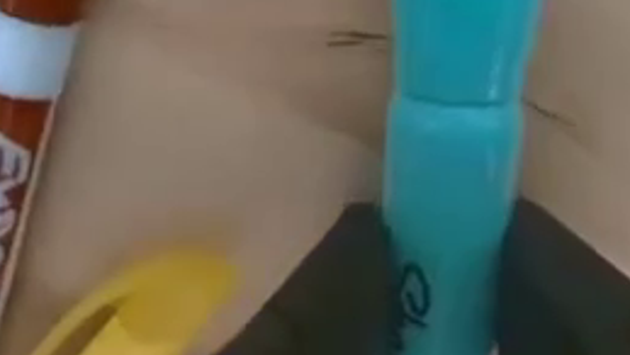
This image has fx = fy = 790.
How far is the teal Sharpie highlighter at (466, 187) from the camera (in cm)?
9.5
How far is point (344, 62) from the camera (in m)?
0.103
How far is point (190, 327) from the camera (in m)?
0.110
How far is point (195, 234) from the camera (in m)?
0.112
